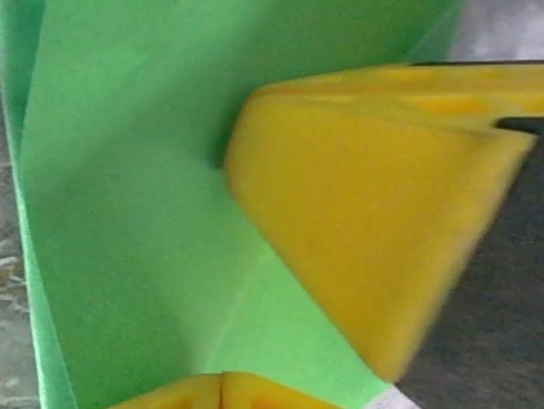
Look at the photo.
Q1. What distance separates point (507, 300) from the camera (metres)?
A1. 0.074 m

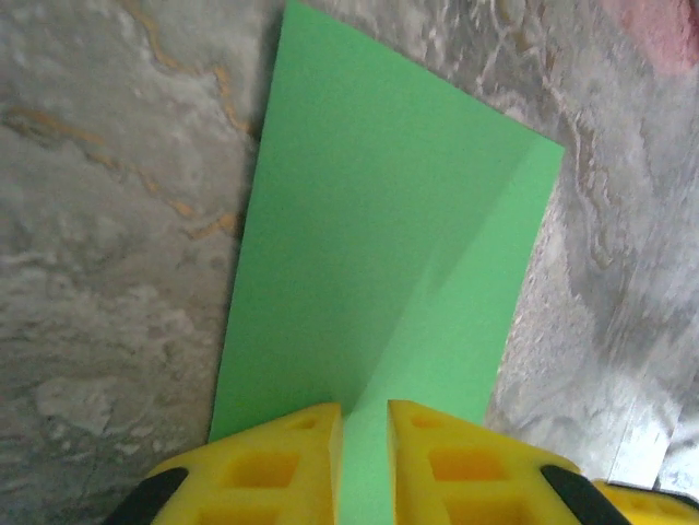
Q2. What distance separates point (330, 286) from the camera (metres)?
A2. 0.080 m

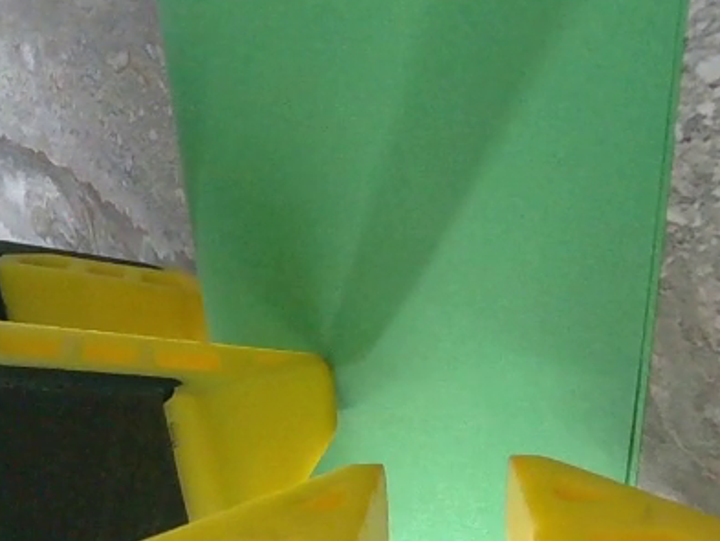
Q3. What distance separates point (427, 376) from the camera (metres)?
A3. 0.121 m

